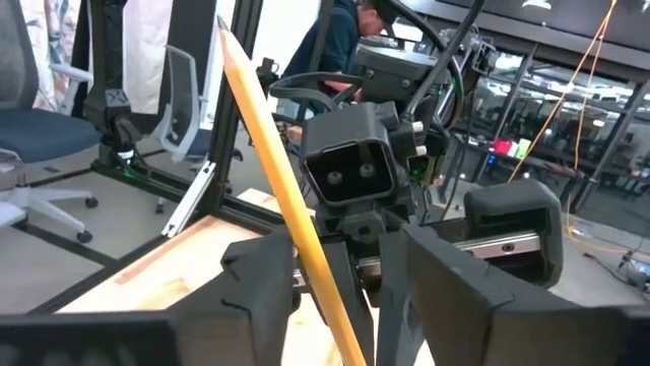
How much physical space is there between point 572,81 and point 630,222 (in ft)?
6.072

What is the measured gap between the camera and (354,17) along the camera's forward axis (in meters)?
1.862

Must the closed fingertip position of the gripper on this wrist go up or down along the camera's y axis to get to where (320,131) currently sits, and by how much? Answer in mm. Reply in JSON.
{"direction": "up", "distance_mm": 45}

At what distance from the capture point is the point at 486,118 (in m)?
4.234

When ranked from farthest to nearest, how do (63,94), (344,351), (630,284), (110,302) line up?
(630,284), (63,94), (110,302), (344,351)

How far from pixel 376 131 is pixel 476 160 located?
4.401m

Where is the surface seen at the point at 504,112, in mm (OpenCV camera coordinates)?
(2285, -858, 4144)

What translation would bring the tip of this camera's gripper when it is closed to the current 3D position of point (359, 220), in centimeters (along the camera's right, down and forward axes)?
(0.9, 0.4, 7.5)

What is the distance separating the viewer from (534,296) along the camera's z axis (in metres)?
0.061

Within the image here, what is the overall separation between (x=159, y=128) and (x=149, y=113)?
3.467 feet

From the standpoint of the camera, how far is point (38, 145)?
1.449 metres

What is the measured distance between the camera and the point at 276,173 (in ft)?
0.299

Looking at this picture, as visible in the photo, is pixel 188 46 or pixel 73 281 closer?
pixel 73 281

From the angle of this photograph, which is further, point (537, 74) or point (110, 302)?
point (537, 74)

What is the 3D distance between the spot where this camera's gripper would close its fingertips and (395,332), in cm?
5.7

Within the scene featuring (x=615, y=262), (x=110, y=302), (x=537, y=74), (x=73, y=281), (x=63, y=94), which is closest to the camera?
(x=110, y=302)

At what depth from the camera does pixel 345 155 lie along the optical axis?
0.169 meters

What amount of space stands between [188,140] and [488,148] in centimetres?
326.3

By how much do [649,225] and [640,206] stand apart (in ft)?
0.783

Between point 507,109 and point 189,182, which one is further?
point 507,109

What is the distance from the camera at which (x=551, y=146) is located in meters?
4.078

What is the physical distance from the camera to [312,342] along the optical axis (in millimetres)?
420

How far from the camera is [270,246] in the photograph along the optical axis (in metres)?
0.088

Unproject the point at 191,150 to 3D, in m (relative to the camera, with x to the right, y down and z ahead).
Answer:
(-0.840, -0.188, 2.109)

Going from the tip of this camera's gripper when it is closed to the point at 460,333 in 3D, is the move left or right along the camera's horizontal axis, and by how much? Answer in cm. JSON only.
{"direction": "right", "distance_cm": 1.9}

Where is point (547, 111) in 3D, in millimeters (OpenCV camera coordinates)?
(2748, -843, 4003)

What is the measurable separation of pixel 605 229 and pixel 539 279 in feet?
16.750
